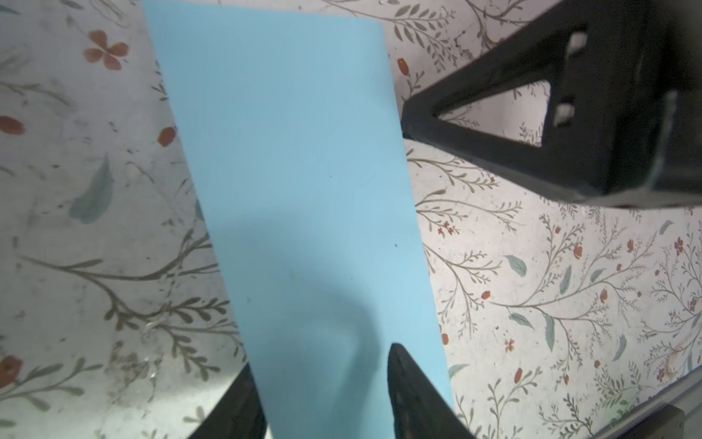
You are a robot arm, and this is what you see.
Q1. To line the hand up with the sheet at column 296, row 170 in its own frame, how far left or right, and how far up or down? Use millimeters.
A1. 12 mm to the left and 61 mm up

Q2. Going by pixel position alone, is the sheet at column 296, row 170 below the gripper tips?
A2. no

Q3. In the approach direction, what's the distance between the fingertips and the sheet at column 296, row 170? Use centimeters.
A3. 3.0 cm

